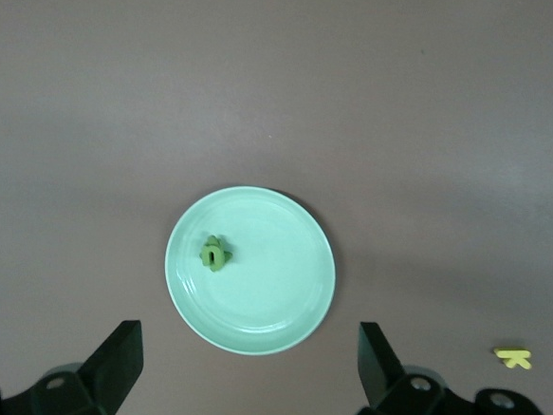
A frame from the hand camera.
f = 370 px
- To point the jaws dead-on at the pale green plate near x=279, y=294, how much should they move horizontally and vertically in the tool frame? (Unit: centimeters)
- Move 1.7 centimeters right and 7.2 centimeters down.
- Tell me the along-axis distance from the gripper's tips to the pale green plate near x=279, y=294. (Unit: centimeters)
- 27.4 centimeters along the approach axis.
